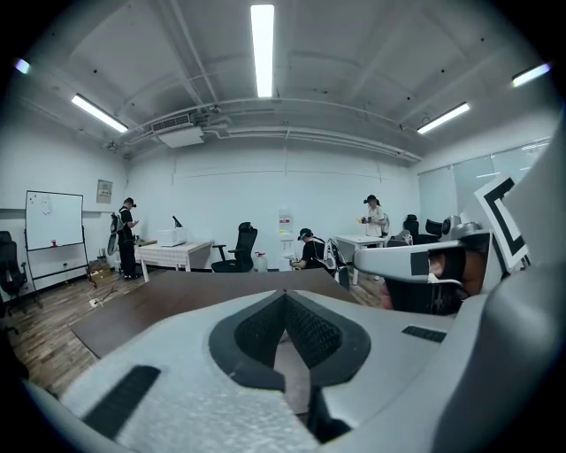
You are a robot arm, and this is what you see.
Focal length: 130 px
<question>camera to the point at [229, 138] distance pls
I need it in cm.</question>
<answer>around 261.6 centimeters</answer>
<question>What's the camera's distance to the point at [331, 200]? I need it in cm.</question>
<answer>around 277.8 centimeters</answer>
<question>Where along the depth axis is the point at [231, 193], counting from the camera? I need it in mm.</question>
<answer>around 2605 millimeters</answer>
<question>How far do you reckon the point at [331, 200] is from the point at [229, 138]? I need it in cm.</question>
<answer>around 267.6 centimeters</answer>
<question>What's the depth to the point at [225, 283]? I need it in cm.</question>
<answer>around 73.0 centimeters</answer>
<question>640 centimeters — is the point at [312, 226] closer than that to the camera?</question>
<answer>yes</answer>
